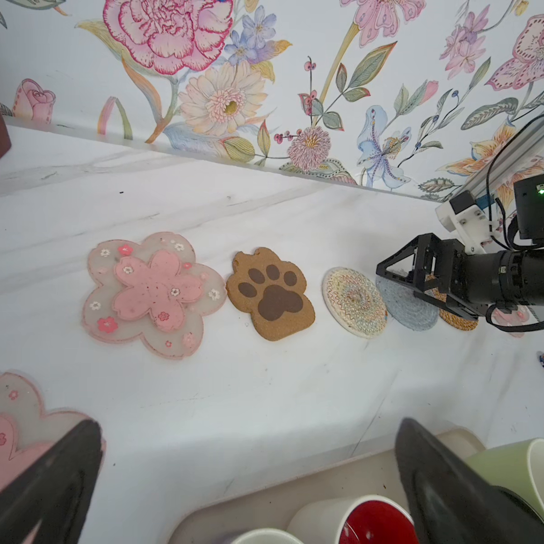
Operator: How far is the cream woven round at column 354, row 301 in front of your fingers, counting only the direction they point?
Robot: 12.0 inches
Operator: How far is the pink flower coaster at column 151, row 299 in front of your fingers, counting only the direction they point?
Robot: 8.7 inches
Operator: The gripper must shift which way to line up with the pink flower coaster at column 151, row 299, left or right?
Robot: Left
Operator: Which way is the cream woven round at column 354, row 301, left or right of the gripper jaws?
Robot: Right
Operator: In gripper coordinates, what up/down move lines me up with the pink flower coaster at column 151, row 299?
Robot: 3.6 inches down
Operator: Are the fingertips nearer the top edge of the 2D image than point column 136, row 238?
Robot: No
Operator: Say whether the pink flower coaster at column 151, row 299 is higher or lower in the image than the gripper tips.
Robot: Higher
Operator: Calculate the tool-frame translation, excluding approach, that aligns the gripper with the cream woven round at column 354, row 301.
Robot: 6.1 inches right; 5.9 inches down
